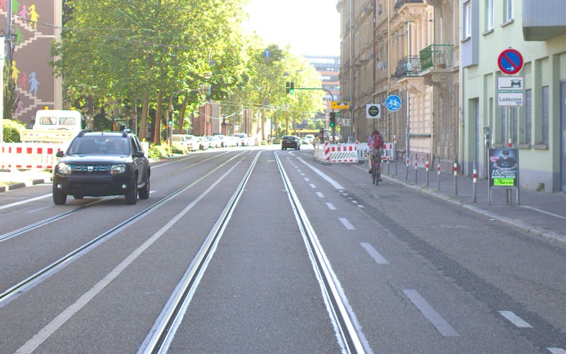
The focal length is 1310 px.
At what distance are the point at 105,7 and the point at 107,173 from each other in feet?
170

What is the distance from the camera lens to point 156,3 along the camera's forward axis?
77.1 meters

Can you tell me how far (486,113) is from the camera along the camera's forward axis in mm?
47991

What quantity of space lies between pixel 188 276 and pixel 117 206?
12.8m

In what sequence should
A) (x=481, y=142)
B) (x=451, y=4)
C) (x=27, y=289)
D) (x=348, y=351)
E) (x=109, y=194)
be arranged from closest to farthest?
(x=348, y=351) → (x=27, y=289) → (x=109, y=194) → (x=481, y=142) → (x=451, y=4)

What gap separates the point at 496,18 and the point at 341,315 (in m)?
34.6

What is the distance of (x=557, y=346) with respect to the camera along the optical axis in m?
9.88

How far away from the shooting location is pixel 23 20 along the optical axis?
68.7 metres

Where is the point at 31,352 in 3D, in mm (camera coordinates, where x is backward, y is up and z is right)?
(-9078, -1203, -1735)

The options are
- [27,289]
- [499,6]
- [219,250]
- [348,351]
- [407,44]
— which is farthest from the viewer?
[407,44]

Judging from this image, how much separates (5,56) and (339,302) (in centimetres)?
4626

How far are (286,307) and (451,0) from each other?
146ft

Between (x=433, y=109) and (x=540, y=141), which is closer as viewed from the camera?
(x=540, y=141)

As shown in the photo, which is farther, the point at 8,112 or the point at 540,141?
the point at 8,112

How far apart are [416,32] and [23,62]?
2090 centimetres

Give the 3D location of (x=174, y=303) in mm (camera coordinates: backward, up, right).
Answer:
(-11855, -1129, -982)

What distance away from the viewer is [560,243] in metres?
20.0

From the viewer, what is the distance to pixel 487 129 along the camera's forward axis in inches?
1890

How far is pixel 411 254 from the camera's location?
56.9ft

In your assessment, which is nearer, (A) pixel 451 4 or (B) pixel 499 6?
(B) pixel 499 6

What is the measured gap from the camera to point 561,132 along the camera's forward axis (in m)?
33.9

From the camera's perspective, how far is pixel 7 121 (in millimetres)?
61159

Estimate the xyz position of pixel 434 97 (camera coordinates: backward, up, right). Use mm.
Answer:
(-62074, 3748, 7158)
